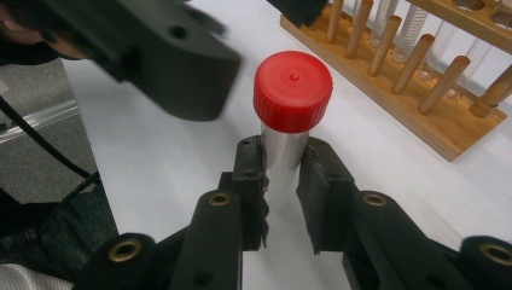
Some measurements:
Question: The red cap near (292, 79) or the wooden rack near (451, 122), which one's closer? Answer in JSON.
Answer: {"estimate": "red cap"}

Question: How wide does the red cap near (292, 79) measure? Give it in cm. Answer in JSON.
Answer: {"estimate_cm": 1.9}

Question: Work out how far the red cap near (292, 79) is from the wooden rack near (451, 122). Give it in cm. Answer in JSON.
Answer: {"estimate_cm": 22.3}

